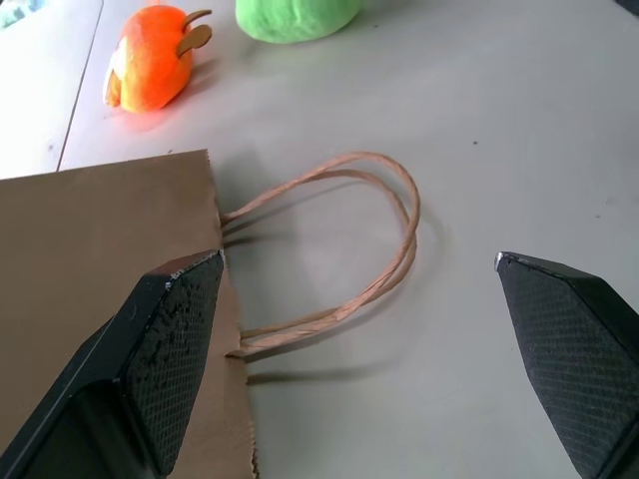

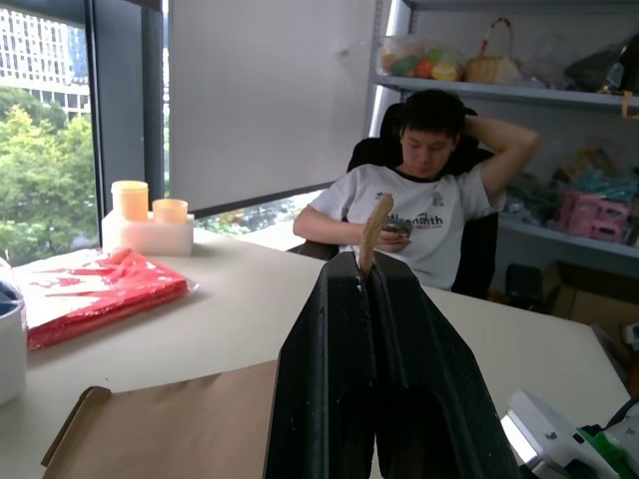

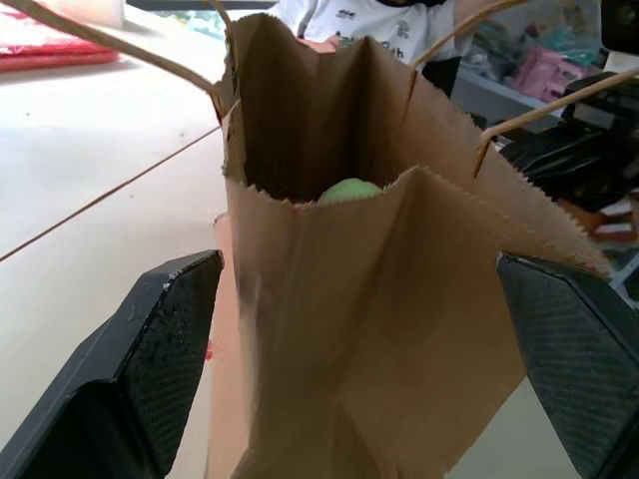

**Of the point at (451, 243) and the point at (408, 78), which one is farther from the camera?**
the point at (408, 78)

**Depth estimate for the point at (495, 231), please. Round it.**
9 cm

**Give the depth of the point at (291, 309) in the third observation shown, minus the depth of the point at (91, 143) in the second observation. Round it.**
-93 cm

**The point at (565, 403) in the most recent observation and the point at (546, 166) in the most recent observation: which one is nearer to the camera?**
the point at (565, 403) in the most recent observation

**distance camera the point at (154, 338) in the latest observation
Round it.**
6 cm

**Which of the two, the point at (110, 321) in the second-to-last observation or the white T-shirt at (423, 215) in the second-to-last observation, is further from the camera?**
the white T-shirt at (423, 215) in the second-to-last observation

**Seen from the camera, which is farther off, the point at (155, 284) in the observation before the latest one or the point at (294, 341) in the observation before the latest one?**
the point at (155, 284) in the observation before the latest one

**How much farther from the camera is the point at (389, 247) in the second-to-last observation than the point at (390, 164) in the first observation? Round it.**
81 cm

